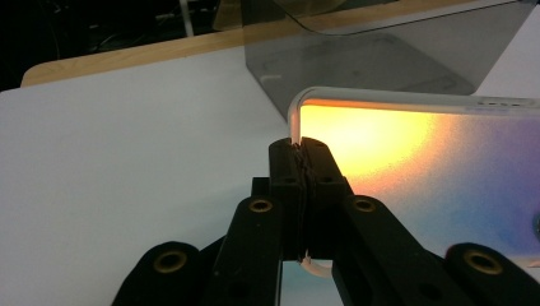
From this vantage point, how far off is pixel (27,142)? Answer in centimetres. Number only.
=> 24.3
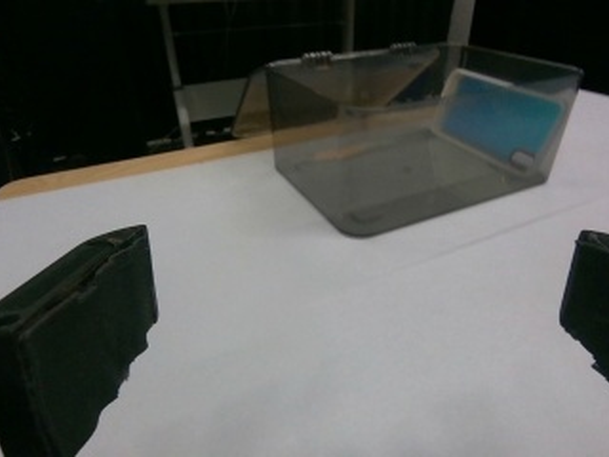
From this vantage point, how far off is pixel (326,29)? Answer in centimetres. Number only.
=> 180.8
